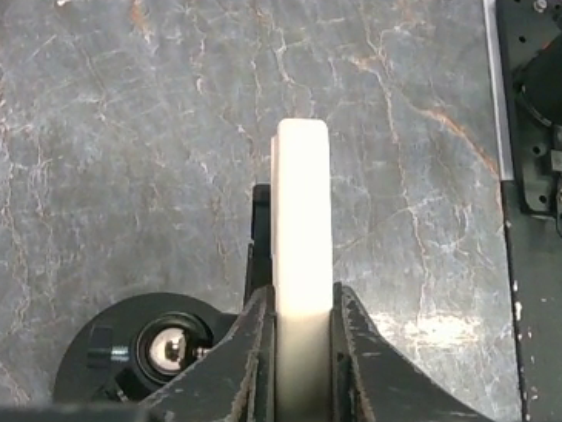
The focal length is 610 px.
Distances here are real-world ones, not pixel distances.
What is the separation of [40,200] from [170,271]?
8.9 cm

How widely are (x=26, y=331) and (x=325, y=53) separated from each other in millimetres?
278

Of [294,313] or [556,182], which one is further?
[556,182]

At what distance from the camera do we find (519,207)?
440 mm

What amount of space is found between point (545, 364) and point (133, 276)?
0.921 feet

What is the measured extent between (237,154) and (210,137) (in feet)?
0.07

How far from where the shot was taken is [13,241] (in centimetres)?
36.2

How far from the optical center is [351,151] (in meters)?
0.43

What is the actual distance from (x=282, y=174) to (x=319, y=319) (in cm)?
3.4

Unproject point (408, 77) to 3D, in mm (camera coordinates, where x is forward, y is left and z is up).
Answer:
(461, -98, 102)

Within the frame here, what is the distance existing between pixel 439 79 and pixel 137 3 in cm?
23.1

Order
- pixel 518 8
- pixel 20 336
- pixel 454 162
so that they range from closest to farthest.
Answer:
1. pixel 20 336
2. pixel 454 162
3. pixel 518 8

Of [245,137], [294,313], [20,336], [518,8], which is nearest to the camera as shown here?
[294,313]

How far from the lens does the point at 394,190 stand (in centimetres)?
42.5

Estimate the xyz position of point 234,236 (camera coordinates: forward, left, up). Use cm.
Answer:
(39.0, 2.9, -1.6)

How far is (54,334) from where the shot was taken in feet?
1.14

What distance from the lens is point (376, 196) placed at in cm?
42.1

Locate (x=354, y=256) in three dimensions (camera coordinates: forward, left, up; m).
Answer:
(0.402, -0.050, -0.030)

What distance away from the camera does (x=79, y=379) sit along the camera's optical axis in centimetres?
32.6

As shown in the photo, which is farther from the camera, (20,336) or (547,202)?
(547,202)

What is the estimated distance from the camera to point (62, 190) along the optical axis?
378 mm

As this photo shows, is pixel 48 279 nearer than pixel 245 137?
Yes

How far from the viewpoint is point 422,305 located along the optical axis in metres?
0.40
